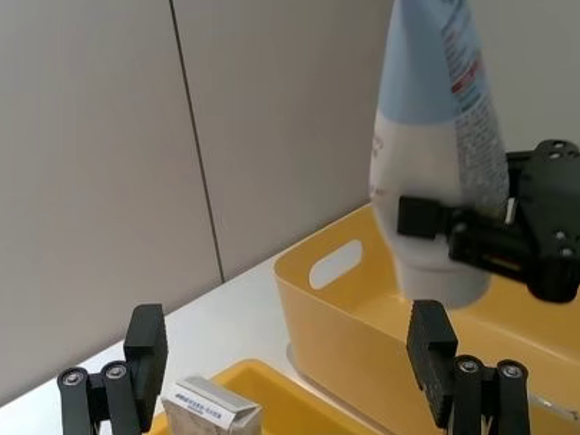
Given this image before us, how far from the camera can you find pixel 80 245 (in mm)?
545

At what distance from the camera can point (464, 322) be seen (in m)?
0.564

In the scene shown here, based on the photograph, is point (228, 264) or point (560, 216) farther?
point (228, 264)

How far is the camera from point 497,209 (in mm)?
241

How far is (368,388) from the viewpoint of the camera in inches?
17.06

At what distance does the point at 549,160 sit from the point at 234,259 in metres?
0.505

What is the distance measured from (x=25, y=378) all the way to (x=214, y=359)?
0.189 m

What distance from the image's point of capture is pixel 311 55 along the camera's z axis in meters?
0.692

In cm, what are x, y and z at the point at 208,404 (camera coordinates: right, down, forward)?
(-5.3, 12.0, 35.4)

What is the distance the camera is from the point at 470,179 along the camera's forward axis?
229mm

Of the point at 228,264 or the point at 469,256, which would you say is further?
the point at 228,264

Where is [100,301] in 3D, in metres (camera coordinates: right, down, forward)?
(-0.200, 0.089, 0.584)

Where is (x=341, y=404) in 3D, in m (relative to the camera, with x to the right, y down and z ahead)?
(0.044, 0.161, 0.478)

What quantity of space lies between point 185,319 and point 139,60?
0.947 ft

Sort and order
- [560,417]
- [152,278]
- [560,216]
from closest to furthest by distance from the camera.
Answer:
1. [560,216]
2. [560,417]
3. [152,278]

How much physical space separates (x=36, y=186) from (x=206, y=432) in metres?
0.277

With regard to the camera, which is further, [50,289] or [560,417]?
[50,289]

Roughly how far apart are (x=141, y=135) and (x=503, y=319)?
0.395m

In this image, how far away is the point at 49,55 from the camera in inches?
18.23

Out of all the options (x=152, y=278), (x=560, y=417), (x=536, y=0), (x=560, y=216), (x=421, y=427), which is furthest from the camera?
(x=536, y=0)

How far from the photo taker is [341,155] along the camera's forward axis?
2.655 feet

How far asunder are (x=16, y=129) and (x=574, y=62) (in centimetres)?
63.9

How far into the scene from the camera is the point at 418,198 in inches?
9.35
